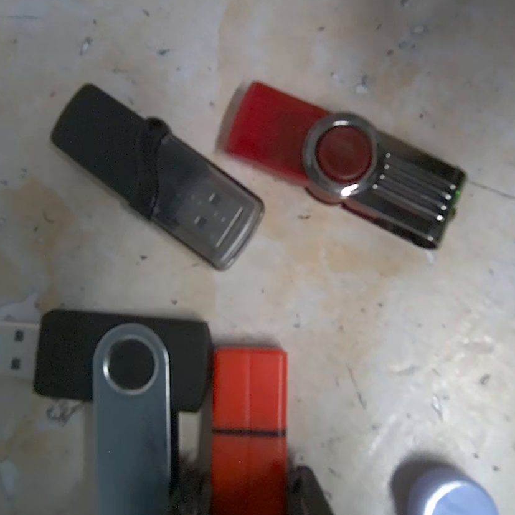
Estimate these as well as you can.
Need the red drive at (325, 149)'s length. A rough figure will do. The estimate for the length of the red drive at (325, 149) is 54 mm.
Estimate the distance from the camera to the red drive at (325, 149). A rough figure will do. The red drive at (325, 149) sits 90 mm from the camera.
